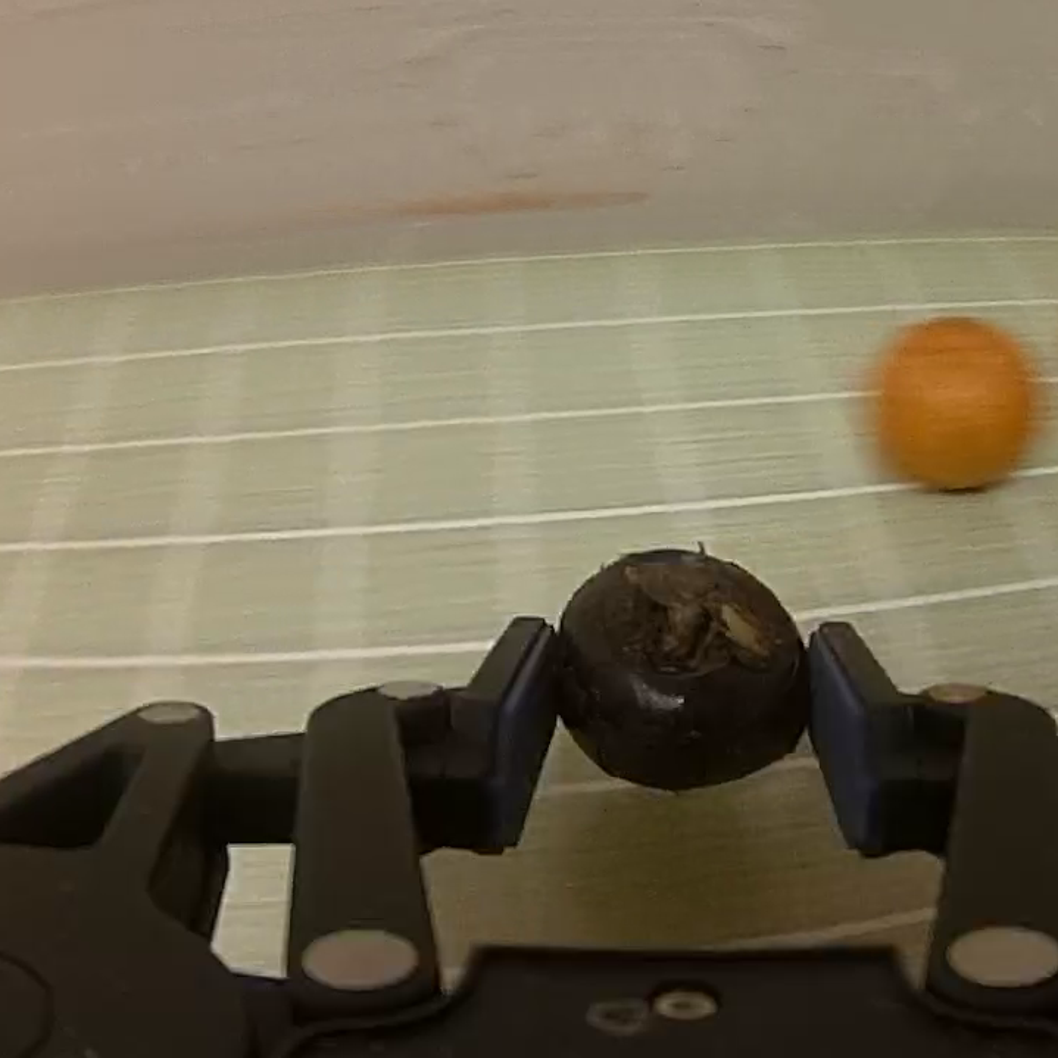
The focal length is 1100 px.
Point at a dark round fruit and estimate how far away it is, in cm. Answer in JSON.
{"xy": [677, 652], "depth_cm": 13.1}
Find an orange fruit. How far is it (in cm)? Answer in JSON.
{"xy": [954, 380], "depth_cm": 22.1}
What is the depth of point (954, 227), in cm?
32.6
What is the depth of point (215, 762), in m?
0.09
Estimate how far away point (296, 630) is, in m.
0.20
